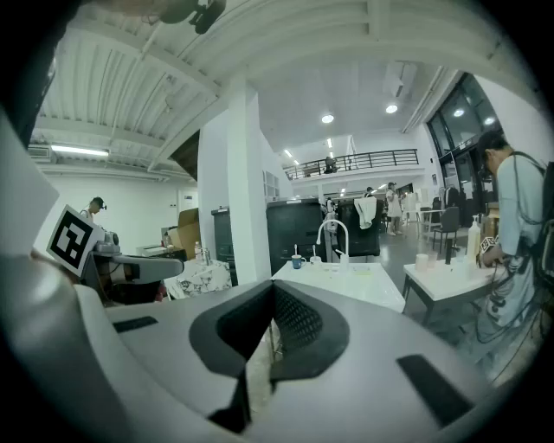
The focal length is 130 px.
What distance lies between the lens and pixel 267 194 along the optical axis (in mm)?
2731

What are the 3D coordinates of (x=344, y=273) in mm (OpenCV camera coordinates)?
(463, 379, 780)

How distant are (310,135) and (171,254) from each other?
21.939ft

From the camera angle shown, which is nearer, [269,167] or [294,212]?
[294,212]

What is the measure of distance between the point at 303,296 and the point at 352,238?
147.6 cm

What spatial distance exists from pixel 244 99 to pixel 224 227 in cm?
135.2

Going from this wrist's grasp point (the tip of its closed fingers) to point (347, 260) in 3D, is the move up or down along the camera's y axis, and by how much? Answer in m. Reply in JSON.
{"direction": "down", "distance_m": 0.237}

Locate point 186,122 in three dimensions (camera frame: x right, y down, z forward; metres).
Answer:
(-1.364, -1.467, 1.505)

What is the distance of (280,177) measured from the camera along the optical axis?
3814 millimetres

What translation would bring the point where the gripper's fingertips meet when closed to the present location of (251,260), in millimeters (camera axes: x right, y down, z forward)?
(-182, 289, 888)

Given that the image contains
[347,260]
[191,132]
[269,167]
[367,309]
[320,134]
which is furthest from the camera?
[320,134]

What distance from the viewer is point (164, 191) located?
10.969ft

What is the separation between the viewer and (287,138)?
5707 mm

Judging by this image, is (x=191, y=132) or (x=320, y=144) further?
(x=320, y=144)

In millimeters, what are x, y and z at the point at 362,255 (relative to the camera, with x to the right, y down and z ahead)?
(930, 407, 1218)

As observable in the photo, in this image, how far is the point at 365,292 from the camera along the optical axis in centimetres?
54.5

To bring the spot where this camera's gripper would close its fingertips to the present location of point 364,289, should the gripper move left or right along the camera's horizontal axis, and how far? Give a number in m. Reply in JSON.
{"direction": "right", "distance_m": 0.498}

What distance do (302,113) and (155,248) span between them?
6126mm

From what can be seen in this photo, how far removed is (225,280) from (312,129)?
6683mm

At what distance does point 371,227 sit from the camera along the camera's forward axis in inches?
48.10

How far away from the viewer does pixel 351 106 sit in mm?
3829

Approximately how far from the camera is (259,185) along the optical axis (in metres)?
1.117

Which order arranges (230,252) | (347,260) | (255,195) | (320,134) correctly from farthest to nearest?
(320,134)
(230,252)
(255,195)
(347,260)

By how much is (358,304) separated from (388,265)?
8.627ft

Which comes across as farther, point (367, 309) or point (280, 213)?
point (280, 213)

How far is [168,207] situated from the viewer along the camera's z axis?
136.76 inches

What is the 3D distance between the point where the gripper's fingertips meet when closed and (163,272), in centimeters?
15.6
